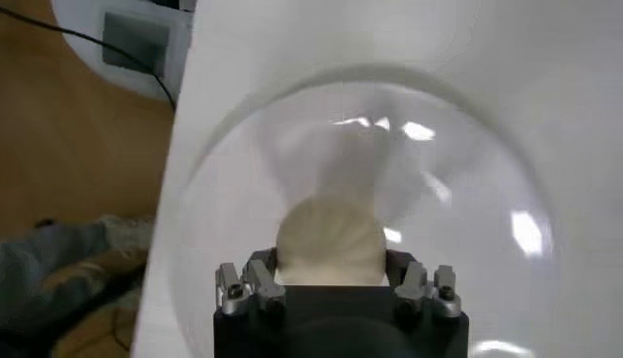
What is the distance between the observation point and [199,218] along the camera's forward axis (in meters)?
0.275

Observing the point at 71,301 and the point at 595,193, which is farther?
the point at 71,301

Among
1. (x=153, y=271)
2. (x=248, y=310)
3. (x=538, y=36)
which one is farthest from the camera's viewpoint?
(x=153, y=271)

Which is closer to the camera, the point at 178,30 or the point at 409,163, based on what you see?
the point at 409,163

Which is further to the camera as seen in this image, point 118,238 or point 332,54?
point 118,238

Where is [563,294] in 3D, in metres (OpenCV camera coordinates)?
(0.224, 0.103, 0.285)

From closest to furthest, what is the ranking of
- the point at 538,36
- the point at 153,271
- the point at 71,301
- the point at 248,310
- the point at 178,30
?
the point at 248,310, the point at 538,36, the point at 153,271, the point at 178,30, the point at 71,301

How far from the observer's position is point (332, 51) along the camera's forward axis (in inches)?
10.79

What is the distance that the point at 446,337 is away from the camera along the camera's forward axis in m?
0.131

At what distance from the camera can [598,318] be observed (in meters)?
0.286

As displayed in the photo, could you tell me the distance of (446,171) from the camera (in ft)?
0.892

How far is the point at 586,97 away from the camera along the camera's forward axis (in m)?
0.266

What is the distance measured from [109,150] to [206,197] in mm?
990

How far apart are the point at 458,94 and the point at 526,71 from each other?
58mm

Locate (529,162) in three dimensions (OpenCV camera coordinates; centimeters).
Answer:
(18.6, -1.5, 27.5)

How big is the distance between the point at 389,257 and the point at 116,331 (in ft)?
4.159

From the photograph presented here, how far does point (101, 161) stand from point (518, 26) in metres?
1.195

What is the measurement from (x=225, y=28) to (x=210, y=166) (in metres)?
0.122

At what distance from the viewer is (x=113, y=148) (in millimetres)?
1055

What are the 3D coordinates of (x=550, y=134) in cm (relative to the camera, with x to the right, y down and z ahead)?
(20.2, -3.9, 27.1)

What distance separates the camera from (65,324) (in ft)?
1.872

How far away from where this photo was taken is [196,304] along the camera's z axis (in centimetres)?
28.8

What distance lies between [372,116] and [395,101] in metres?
0.022
